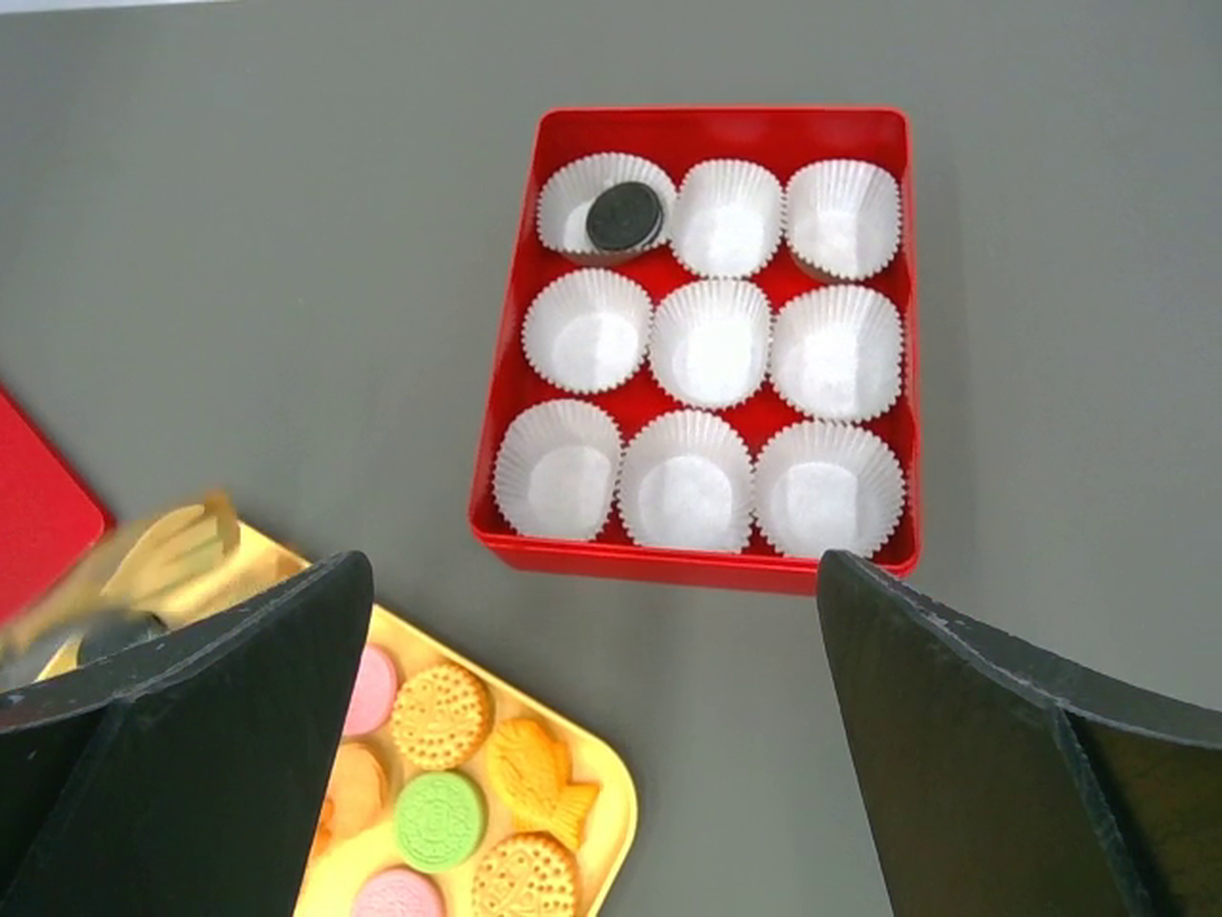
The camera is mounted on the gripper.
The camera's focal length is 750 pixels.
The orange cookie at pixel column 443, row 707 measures 4.8 cm across.
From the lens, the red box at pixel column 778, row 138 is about 42.2 cm away.
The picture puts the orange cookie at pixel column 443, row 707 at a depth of 35.6 cm.
